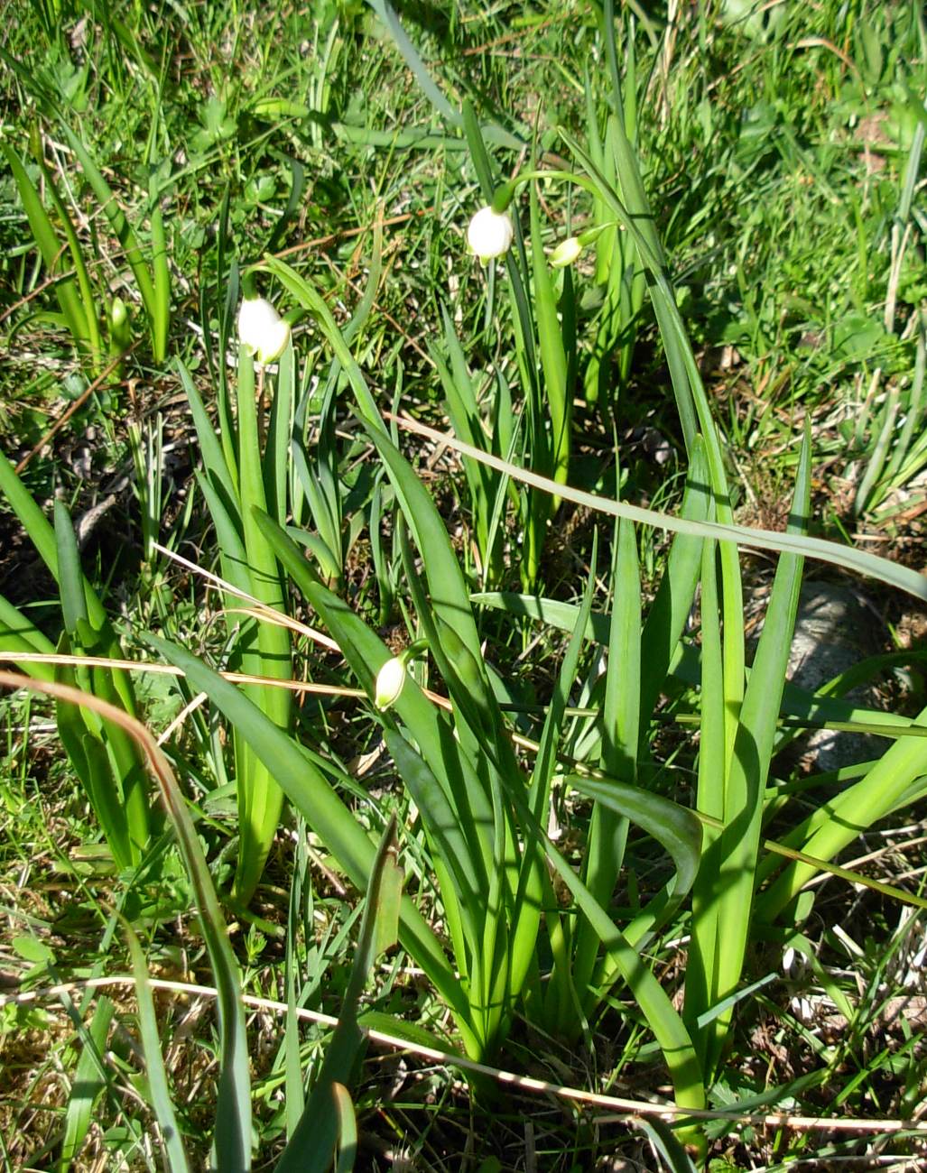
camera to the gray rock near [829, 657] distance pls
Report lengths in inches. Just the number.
33.1
